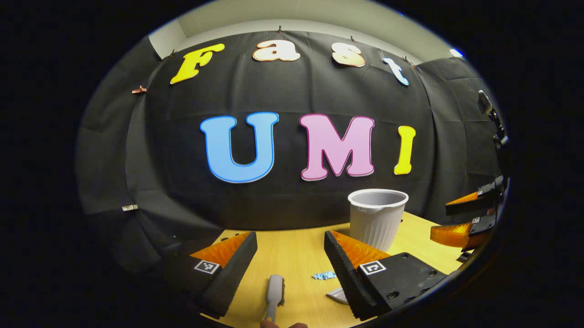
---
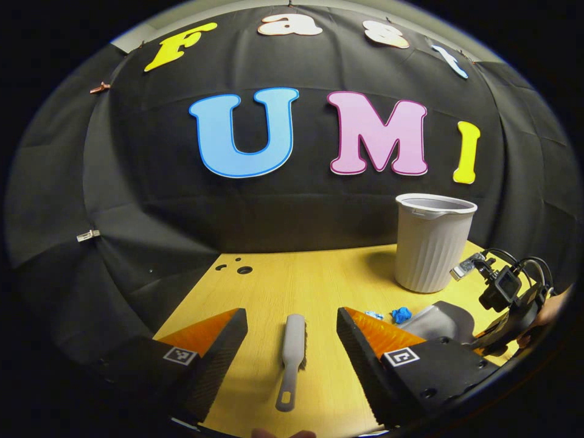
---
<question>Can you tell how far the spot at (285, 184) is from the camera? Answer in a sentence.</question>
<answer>It's about 21.2 inches away.</answer>
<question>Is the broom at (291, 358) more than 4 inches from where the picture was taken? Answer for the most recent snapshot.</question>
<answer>yes</answer>
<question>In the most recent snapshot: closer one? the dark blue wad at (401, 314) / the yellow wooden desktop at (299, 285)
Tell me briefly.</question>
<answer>The dark blue wad, by the look of it.</answer>
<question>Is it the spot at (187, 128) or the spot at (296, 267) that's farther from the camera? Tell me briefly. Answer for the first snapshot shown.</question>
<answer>The spot at (187, 128), by depth.</answer>
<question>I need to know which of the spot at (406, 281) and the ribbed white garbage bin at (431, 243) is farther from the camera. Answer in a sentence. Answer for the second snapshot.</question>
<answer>That's the spot at (406, 281).</answer>
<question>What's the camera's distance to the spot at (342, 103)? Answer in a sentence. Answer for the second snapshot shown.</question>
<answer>I'd say 17.3 inches.</answer>
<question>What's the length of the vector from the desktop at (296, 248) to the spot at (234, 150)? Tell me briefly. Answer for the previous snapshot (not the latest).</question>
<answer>Roughly 19.8 inches.</answer>
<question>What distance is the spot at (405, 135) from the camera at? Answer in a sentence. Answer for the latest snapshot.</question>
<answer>It's 18.3 inches away.</answer>
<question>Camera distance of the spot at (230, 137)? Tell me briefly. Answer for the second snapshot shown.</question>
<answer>18.4 inches, roughly.</answer>
